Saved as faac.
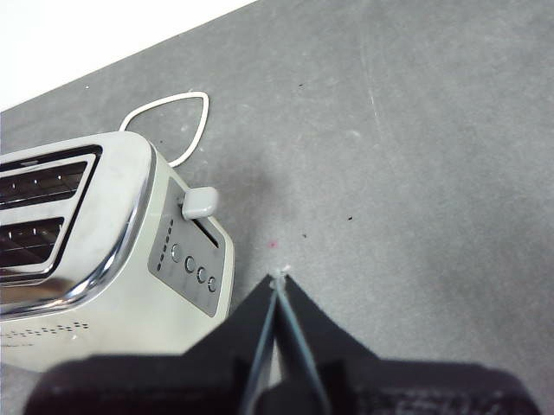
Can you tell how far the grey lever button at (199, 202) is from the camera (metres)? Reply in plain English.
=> Approximately 0.314 meters.
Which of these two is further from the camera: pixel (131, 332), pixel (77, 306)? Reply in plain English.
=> Pixel (131, 332) is the more distant one.
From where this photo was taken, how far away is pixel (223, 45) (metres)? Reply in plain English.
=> The depth is 0.676 meters.
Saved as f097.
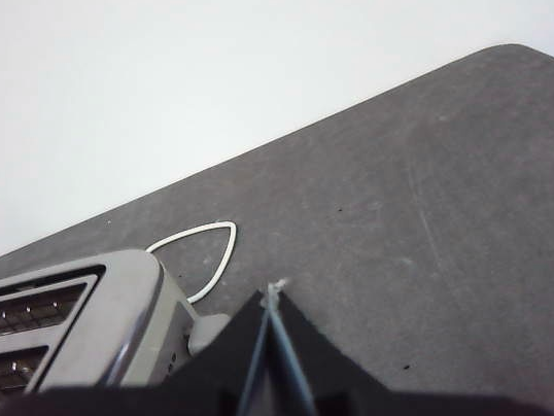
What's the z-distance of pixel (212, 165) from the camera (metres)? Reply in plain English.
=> Roughly 0.838 meters.
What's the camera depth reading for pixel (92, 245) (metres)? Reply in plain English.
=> Close to 0.768 meters.
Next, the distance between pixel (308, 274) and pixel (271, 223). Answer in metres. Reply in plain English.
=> Straight line: 0.126 meters.
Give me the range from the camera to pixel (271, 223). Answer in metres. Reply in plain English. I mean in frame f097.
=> The camera is 0.616 meters from pixel (271, 223).
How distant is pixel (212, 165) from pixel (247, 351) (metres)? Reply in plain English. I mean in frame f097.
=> Best guess: 0.761 meters.
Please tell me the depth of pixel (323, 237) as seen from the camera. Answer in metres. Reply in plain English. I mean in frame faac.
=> That's 0.413 meters.
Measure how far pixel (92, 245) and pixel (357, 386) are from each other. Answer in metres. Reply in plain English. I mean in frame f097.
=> Around 0.757 meters.
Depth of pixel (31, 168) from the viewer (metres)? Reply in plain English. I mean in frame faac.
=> 0.318 meters.
